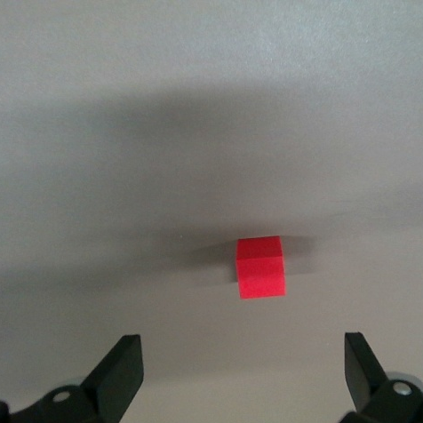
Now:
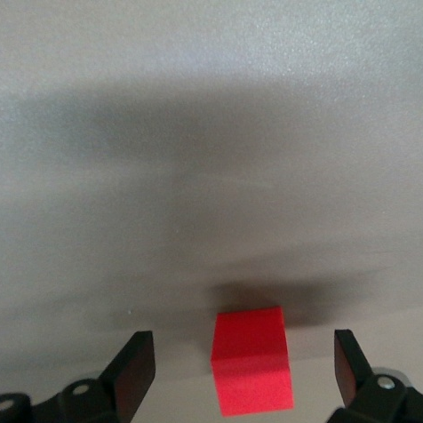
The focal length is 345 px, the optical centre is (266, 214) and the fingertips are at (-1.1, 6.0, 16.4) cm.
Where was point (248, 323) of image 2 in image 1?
[258, 243]
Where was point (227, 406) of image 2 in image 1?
[244, 291]
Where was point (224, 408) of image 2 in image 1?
[242, 292]
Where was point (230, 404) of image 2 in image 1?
[246, 290]
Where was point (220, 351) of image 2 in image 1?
[241, 256]
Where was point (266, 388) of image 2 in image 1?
[269, 280]
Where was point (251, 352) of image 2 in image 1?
[261, 256]
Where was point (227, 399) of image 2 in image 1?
[244, 286]
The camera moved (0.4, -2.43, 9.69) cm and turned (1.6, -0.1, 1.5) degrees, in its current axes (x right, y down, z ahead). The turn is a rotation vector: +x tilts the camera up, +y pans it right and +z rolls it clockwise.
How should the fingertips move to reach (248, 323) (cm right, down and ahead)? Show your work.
Same point in image 1: (258, 243)
Lens distortion: small
Corrected for the turn = (258, 243) rotated by (-1.6, 0.1, -1.5) degrees = (259, 253)
Shift in y = 253 - 323 = -70 px
Pixels from centre = 253 - 214 = 39 px
Depth = (focal length * move down - pixels from centre * move ahead) / shift = (345 * (-2.43) - 39 * 9.69) / (-70) = (-838.35 - 377.91) / (-70) = -1216.26 / (-70) = 17.4 cm
Right of the camera = (x - centre x) * depth / focal length = (248 - 266) * 17.4 / 345 = -0.9 cm
Down from the camera = (y - centre y) * depth / focal length = (323 - 214) * 17.4 / 345 = 5.5 cm
Offset = (right, down, depth) - fingertips = (-0.9, 5.5, 17.4) - (-1.1, 6.0, 16.4) = (0.2, -0.5, 1.0) cm
Between the fingers? maybe
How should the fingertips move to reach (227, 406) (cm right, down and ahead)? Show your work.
Same point in image 1: (244, 291)
Lens distortion: small
Corrected for the turn = (244, 291) rotated by (-1.6, 0.1, -1.5) degrees = (247, 302)
Shift in y = 302 - 406 = -104 px
Pixels from centre = 302 - 214 = 88 px
Depth = (focal length * move down - pixels from centre * move ahead) / shift = (345 * (-2.43) - 88 * 9.69) / (-104) = (-838.35 - 852.72) / (-104) = -1691.07 / (-104) = 16.3 cm
Right of the camera = (x - centre x) * depth / focal length = (227 - 266) * 16.3 / 345 = -1.8 cm
Down from the camera = (y - centre y) * depth / focal length = (406 - 214) * 16.3 / 345 = 9.1 cm
Offset = (right, down, depth) - fingertips = (-1.8, 9.1, 16.3) - (-1.1, 6.0, 16.4) = (-0.7, 3.1, -0.1) cm
Between the fingers? no
